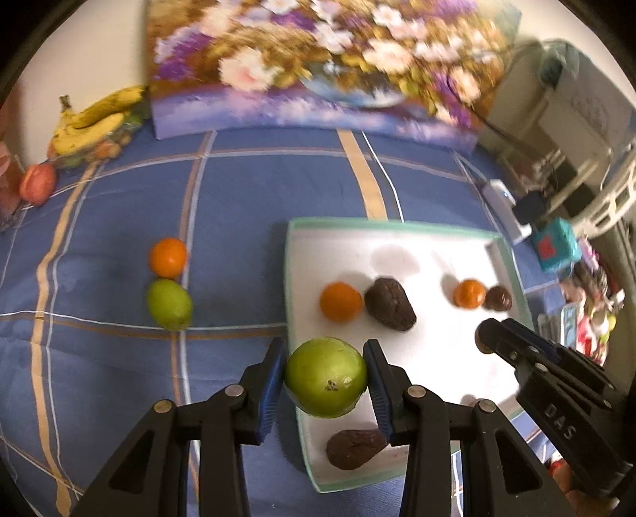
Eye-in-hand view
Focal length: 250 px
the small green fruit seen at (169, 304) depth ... 16.3 centimeters.
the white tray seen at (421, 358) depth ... 21.2 centimeters.
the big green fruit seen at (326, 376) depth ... 8.3 centimeters.
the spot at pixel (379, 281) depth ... 20.2 centimeters.
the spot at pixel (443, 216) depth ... 29.4 centimeters.
